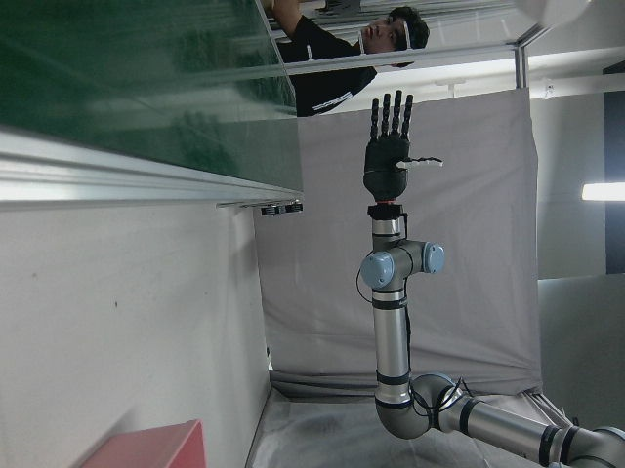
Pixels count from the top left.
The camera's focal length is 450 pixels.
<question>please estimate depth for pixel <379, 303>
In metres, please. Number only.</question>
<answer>1.073</answer>
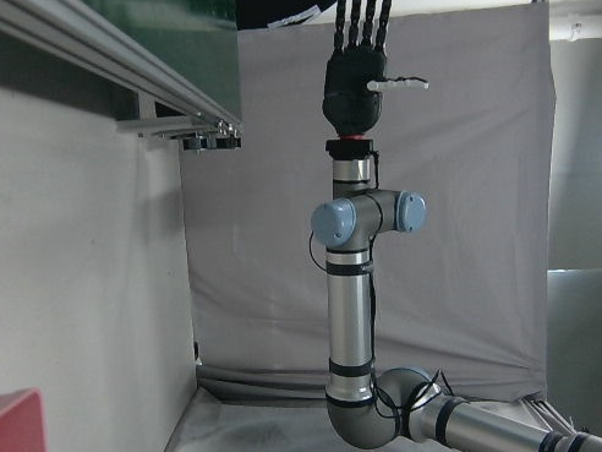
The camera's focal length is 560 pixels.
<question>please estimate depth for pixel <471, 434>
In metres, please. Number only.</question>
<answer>0.894</answer>
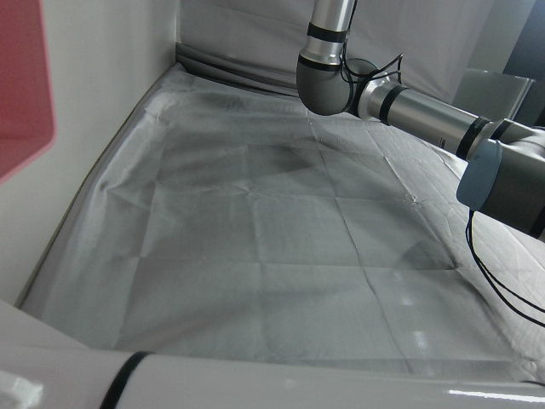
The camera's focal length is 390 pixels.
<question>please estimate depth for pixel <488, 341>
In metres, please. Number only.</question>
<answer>0.598</answer>
